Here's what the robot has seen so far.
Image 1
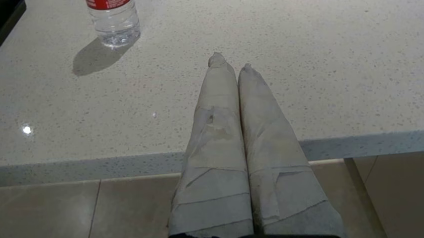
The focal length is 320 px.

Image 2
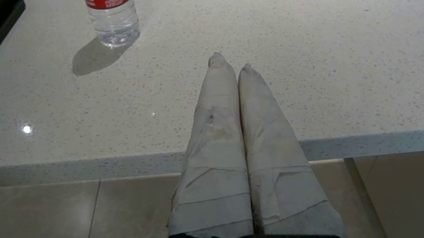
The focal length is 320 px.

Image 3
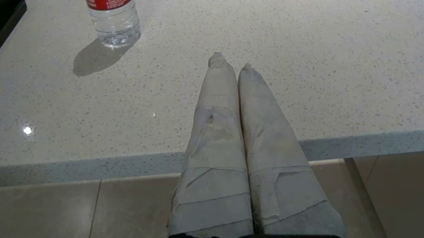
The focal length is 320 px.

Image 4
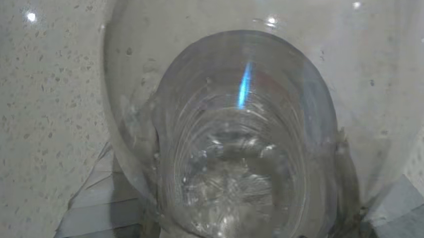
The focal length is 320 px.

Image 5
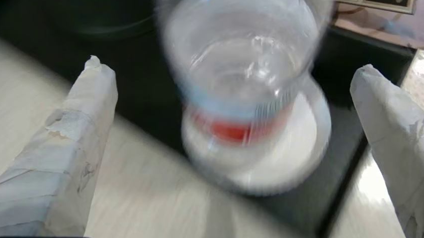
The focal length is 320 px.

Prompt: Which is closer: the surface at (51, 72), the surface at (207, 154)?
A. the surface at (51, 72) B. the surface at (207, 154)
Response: B

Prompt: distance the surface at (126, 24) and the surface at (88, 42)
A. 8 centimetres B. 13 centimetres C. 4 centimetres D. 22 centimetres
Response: C

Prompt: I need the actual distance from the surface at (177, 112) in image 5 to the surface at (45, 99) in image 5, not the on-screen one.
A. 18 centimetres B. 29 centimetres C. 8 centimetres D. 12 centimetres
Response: D

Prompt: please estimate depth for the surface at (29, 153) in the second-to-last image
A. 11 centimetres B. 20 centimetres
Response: B

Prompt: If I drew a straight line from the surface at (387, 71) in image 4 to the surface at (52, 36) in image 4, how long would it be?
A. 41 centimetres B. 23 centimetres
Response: B

